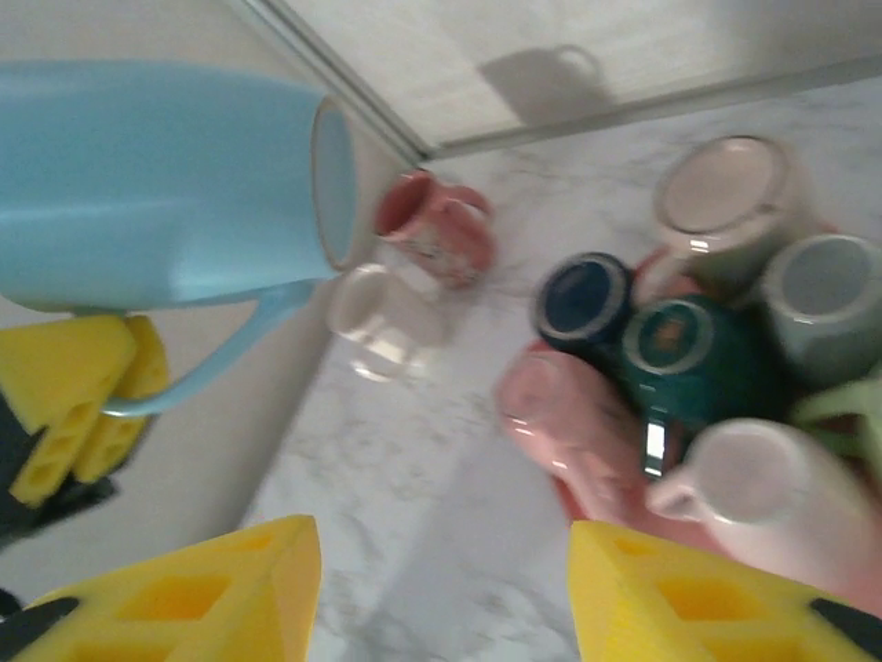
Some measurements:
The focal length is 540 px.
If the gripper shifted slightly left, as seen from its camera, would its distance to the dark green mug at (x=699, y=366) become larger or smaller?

larger

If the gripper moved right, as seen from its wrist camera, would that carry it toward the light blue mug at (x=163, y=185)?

no

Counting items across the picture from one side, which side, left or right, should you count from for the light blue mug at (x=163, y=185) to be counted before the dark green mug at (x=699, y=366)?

left

